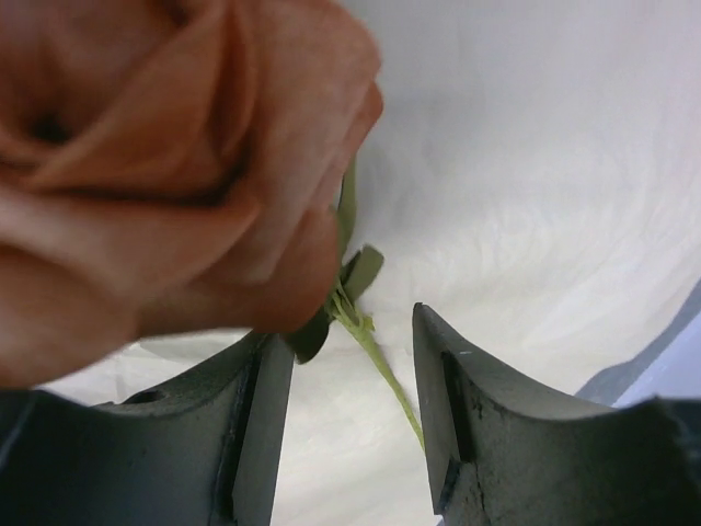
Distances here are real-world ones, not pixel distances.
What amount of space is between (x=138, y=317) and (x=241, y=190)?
3.6cm

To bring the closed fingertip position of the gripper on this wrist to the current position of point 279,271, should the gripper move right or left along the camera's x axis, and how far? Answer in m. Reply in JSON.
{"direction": "left", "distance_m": 0.018}

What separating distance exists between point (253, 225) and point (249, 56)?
0.035 metres

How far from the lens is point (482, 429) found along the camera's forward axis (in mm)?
69

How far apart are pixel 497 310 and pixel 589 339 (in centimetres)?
11.6

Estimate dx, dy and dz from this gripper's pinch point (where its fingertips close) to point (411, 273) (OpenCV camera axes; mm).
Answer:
(24, -15, 28)

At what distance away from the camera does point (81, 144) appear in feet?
0.247

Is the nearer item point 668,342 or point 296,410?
point 296,410

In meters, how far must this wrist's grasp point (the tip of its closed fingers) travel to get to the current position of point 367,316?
0.036

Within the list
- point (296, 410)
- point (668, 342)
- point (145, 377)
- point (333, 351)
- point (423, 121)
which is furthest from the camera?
point (668, 342)

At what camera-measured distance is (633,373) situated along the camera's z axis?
1.407 ft

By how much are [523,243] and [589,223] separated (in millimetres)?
38

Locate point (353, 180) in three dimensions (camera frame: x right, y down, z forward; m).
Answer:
(-0.001, -0.027, 0.135)

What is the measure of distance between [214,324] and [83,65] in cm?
6.2

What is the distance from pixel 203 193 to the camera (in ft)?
0.305

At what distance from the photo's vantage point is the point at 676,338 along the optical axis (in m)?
0.413

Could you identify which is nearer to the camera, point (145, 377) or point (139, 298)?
point (139, 298)

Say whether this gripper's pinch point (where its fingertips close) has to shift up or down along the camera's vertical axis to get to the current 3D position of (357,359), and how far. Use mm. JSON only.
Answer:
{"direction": "down", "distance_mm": 27}

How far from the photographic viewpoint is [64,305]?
3.11 inches

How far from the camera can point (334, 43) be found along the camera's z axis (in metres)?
0.093

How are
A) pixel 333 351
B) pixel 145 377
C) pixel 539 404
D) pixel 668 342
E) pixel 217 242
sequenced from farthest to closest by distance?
pixel 668 342 → pixel 333 351 → pixel 145 377 → pixel 217 242 → pixel 539 404

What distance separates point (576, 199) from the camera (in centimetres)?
18.8

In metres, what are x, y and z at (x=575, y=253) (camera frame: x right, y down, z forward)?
(0.111, -0.006, 0.217)

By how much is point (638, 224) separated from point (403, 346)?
0.452 feet

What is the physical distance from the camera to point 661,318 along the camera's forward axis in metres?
0.319

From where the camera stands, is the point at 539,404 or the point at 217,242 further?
the point at 217,242

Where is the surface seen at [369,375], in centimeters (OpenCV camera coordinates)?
(0.7, 5.6, 21.9)
